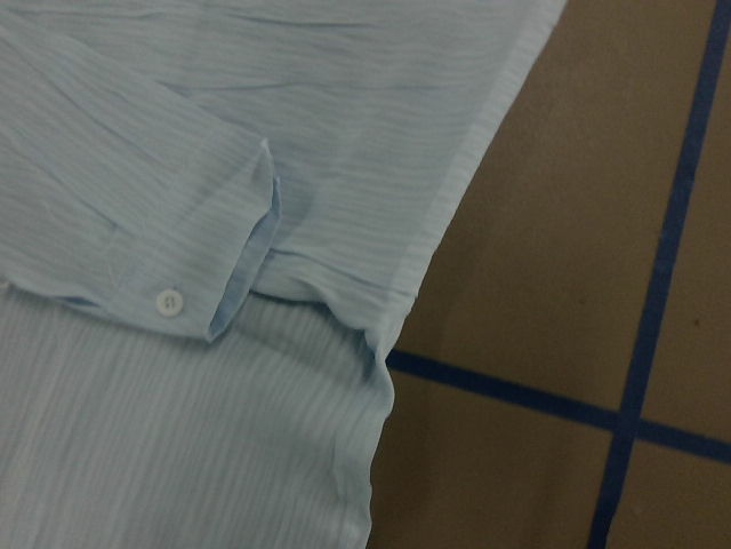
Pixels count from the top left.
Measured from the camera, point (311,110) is 26 centimeters away.
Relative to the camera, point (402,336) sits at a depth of 25 centimeters.
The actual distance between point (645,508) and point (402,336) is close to 14 centimeters.
